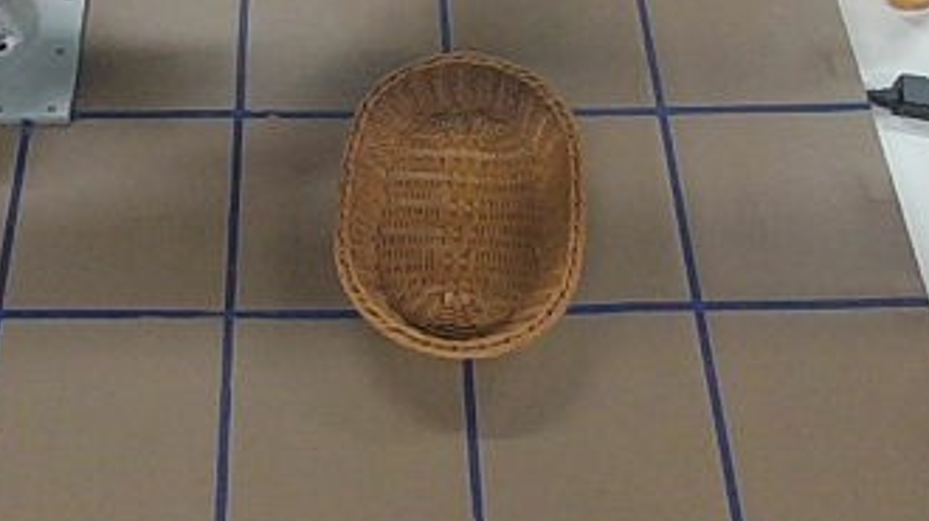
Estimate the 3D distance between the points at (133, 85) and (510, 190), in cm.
44.7
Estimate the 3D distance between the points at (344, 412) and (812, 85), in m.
0.66
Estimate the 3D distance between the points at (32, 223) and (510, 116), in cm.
53.4
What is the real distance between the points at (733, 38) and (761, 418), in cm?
45.7
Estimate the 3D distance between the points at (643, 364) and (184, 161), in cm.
52.8
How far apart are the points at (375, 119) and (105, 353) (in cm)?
37.0
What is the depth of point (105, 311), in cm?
106.6
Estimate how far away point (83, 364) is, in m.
1.04
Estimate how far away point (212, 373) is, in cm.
103.2
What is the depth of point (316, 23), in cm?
124.6
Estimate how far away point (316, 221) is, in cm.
110.7
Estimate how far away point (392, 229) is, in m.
1.09
